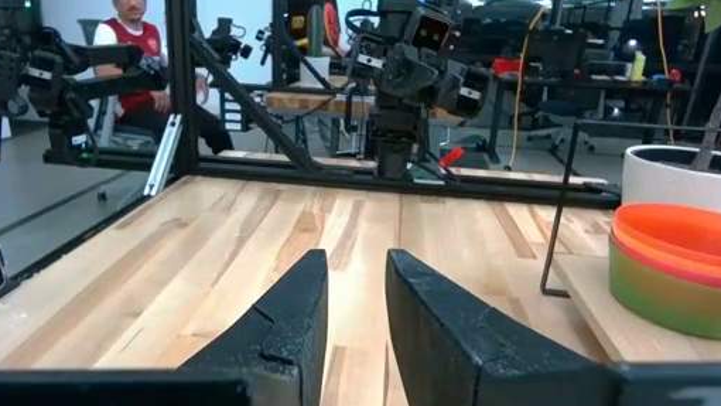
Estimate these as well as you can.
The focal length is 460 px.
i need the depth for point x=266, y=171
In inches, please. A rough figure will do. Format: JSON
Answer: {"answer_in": 31}
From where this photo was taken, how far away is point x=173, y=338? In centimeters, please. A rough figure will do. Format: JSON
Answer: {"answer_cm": 37}
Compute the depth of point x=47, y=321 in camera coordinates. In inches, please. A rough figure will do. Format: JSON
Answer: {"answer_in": 15}
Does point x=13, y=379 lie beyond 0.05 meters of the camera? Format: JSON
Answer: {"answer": false}
